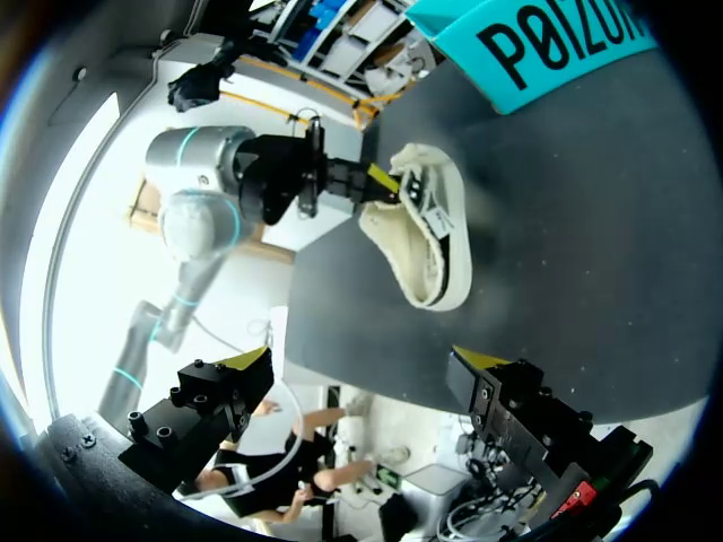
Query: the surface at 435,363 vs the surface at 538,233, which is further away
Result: surface at 435,363
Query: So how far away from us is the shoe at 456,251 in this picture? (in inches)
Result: 10.2
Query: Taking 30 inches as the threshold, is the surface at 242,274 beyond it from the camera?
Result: yep
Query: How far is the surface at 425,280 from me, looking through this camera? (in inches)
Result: 11.3
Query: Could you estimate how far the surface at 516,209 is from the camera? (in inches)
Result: 8.9
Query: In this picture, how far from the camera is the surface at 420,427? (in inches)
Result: 40.1
